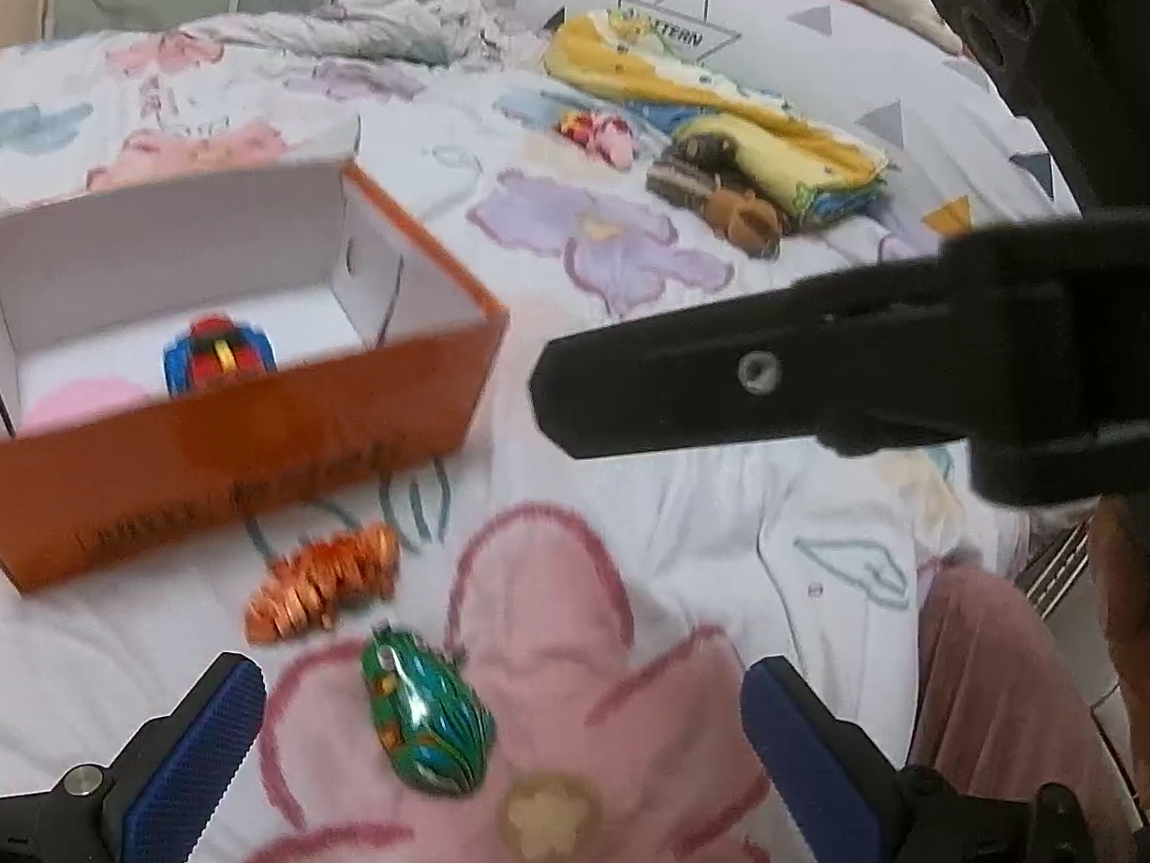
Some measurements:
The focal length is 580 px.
| the green tin frog seen at <424, 718> ↔ the brown plush toy seen at <729, 198> distance | 66.9 cm |
| closest between the open orange box and the brown plush toy seen at <729, 198> | the open orange box |
| the orange ridged toy seen at <326, 582> est. width | 3.4 cm |
| the small red-pink toy seen at <597, 132> distance from lens | 66.4 cm |
| estimated depth of the yellow folded cloth | 68.3 cm |
| camera range to the green tin frog | 19.2 cm |
| the orange ridged toy seen at <326, 582> range from camera | 20.8 cm |
